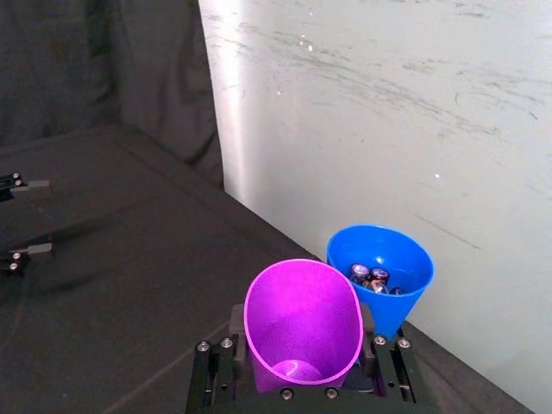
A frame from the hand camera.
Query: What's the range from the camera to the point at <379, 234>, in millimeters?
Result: About 235 mm
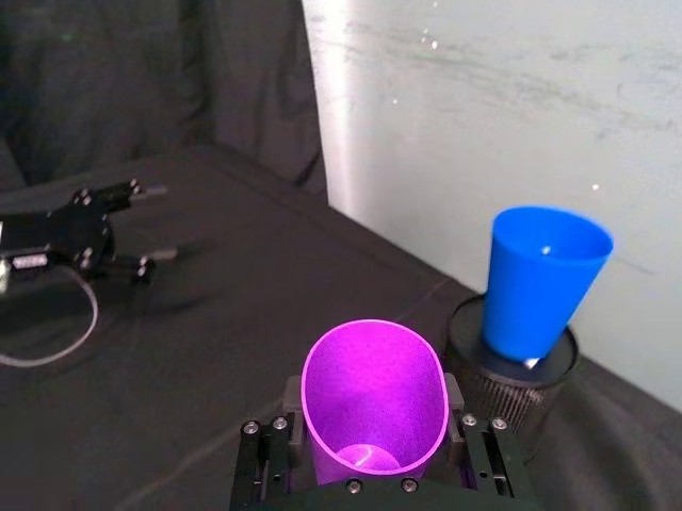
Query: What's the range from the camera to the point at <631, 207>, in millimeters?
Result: About 557 mm
